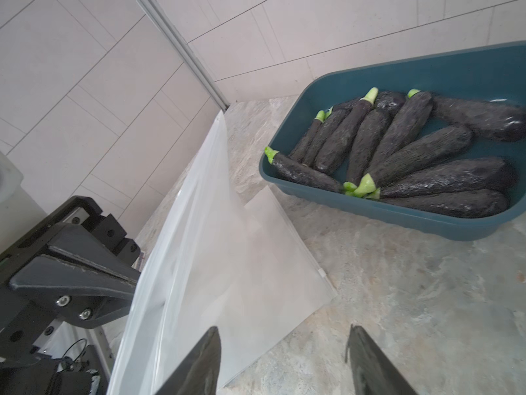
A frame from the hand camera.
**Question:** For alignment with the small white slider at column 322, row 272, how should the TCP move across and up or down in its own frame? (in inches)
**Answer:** Right: 2.1 in, down: 5.1 in.

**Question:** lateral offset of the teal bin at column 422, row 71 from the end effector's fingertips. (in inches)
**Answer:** Right: 8.2 in.

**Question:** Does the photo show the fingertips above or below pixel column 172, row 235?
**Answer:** Below.

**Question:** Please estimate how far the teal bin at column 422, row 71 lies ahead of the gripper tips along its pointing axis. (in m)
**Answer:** 0.331 m.

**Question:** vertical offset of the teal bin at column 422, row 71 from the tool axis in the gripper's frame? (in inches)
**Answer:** Up: 4.4 in.

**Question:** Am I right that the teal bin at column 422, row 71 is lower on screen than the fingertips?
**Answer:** No.

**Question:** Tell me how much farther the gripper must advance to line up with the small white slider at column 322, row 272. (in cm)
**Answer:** 18.6 cm.

